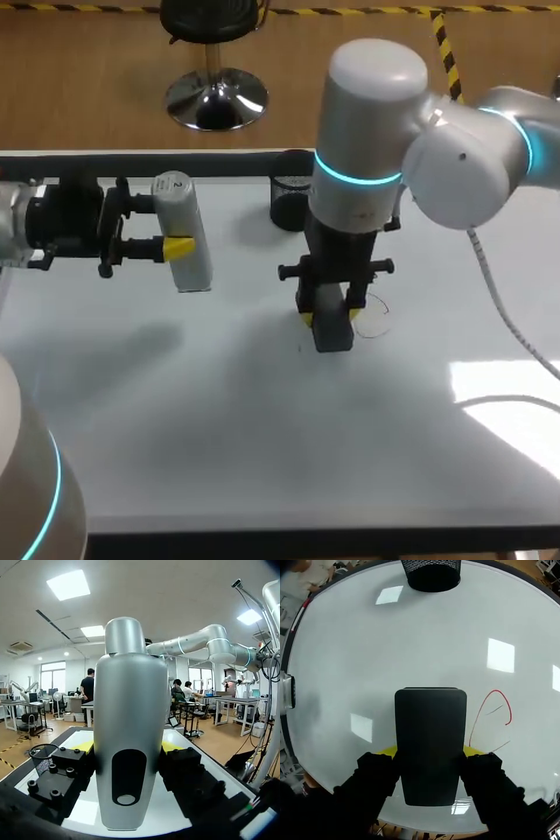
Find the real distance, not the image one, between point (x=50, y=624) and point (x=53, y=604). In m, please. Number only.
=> 0.82
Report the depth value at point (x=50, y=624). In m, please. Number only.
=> 1.92
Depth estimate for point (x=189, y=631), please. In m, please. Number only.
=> 2.95
